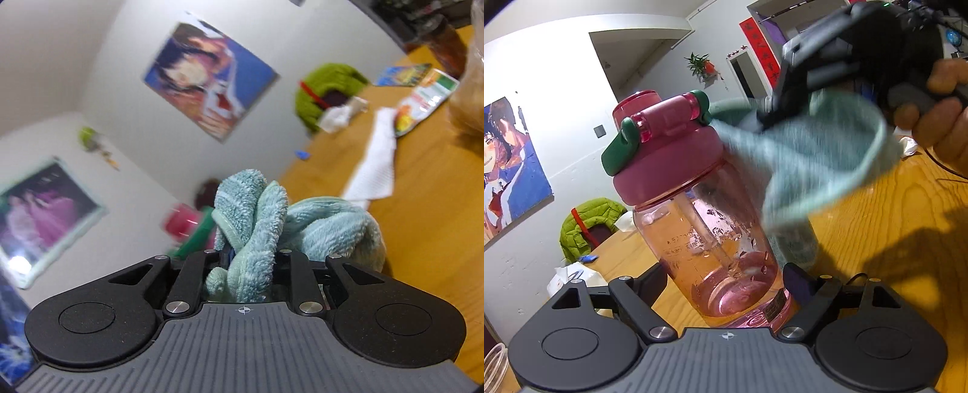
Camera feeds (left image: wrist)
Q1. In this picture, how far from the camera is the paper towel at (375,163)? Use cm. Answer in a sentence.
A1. The paper towel at (375,163) has a depth from the camera of 29.4 centimetres.

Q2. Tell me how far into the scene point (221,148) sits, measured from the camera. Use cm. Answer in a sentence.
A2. From where the picture was taken, point (221,148) is about 192.0 centimetres away.

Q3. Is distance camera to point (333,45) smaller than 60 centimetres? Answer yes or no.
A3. No

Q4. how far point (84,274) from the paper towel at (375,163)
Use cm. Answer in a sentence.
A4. The distance from point (84,274) to the paper towel at (375,163) is 167.0 centimetres.

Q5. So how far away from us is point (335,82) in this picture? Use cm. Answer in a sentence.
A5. Looking through the camera, point (335,82) is about 125.2 centimetres away.

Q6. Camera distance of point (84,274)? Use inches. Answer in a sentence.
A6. Along the camera's viewing axis, point (84,274) is 46.1 inches out.

